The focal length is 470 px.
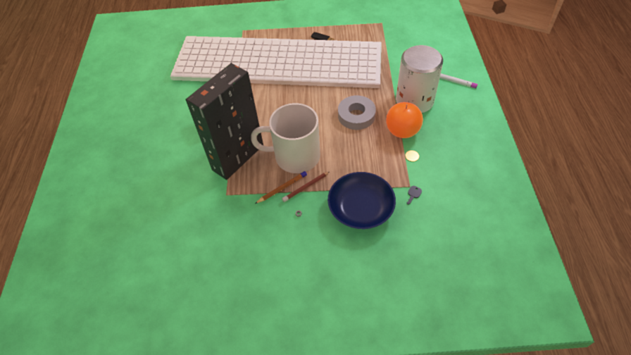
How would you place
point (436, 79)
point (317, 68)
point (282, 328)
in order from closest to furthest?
point (282, 328), point (436, 79), point (317, 68)

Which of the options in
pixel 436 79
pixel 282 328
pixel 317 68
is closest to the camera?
pixel 282 328

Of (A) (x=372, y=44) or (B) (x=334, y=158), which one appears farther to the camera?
(A) (x=372, y=44)

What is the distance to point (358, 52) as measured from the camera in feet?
3.269

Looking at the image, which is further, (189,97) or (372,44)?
(372,44)

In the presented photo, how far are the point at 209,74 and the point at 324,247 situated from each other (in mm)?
459

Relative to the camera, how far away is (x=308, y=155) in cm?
81.0

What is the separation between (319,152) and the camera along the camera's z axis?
0.846 meters

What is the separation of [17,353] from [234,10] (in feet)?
2.715

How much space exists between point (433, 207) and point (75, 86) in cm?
77.5

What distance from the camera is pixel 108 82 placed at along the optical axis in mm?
1004

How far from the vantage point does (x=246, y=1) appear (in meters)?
2.233

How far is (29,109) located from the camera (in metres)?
1.878

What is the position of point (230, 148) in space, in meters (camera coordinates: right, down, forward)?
(-0.143, -0.048, 0.801)

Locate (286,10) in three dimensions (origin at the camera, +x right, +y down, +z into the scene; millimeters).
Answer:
(-68, -396, 1123)

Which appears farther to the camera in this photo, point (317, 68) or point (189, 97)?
point (317, 68)

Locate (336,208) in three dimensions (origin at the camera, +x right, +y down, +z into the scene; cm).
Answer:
(3.4, 5.1, 78.5)

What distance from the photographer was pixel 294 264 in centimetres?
74.3

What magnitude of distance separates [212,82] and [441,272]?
1.489 ft

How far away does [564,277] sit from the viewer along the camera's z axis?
71.1cm

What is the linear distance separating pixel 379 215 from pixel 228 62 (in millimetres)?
472

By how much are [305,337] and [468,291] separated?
9.89 inches

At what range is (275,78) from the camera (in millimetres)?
966
